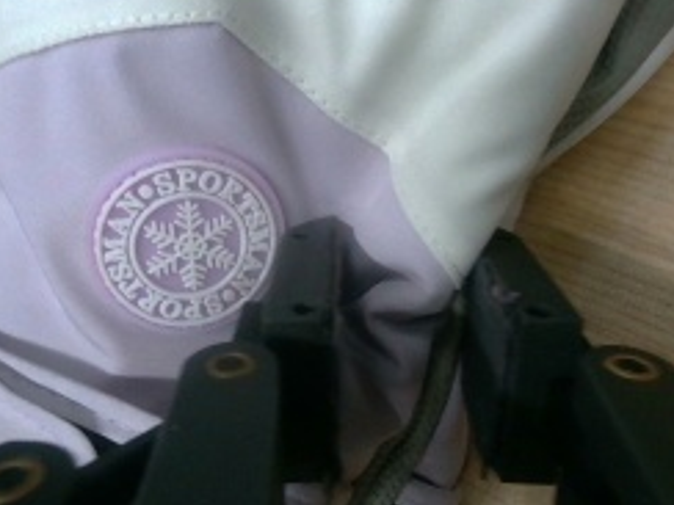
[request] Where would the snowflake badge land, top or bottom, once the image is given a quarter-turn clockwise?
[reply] Top
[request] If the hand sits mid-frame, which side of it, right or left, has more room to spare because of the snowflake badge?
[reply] Right
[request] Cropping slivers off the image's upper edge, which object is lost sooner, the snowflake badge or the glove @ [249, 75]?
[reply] The glove
